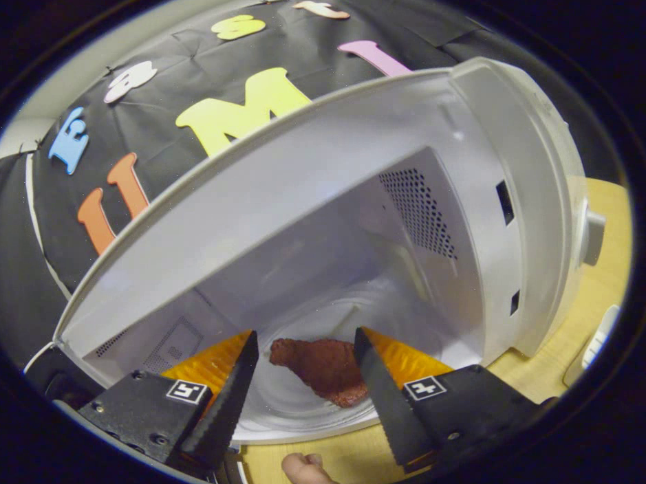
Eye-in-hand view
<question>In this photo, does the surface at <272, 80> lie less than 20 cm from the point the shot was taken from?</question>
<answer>No.</answer>
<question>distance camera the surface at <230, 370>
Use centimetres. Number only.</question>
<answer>8.2</answer>
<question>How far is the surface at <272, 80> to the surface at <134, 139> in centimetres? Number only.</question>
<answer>44.3</answer>
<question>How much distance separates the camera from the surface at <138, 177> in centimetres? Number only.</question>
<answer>41.2</answer>
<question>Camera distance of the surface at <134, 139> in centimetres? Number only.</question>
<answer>38.7</answer>
